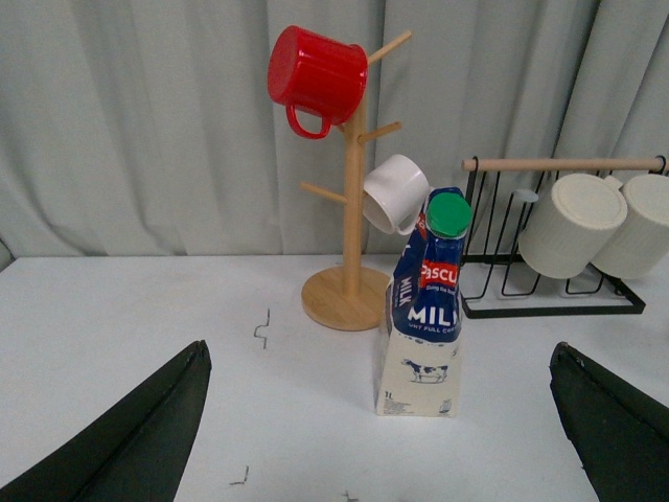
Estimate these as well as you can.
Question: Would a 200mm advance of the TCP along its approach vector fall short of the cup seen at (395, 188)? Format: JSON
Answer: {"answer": true}

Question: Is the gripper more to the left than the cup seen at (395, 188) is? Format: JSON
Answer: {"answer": true}

